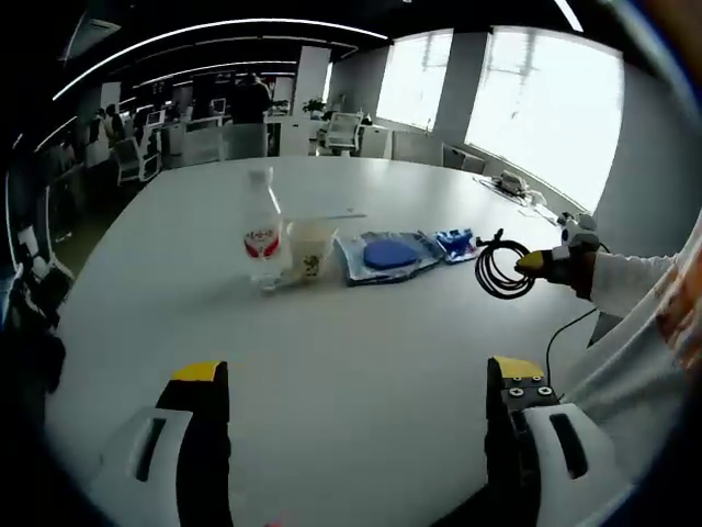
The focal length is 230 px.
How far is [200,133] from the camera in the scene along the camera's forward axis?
0.773m

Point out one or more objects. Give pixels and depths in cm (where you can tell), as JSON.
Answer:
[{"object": "coiled black cable", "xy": [500, 268]}, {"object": "white tabletop", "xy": [329, 362], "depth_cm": 25.1}]

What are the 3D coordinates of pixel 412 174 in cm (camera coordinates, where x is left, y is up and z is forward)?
(-25.6, 40.1, 100.0)

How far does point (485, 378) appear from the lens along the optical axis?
25.2 cm

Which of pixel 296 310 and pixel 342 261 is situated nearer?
pixel 296 310

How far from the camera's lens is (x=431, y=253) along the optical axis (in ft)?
1.480

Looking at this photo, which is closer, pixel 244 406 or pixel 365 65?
pixel 244 406

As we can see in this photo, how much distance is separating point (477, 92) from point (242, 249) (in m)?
3.002

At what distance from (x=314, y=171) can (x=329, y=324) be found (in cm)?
65.6

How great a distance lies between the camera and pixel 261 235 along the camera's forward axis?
263 mm

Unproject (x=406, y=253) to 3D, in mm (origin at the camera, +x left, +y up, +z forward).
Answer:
(-94, 15, 440)

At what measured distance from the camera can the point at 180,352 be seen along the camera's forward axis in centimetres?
20.9

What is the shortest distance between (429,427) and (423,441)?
1.9 centimetres

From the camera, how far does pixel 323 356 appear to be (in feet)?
0.842

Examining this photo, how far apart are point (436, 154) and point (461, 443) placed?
66.58 inches

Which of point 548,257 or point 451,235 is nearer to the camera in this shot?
point 548,257

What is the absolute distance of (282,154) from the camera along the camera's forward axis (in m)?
2.785

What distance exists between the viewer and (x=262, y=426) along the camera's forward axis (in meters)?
0.174
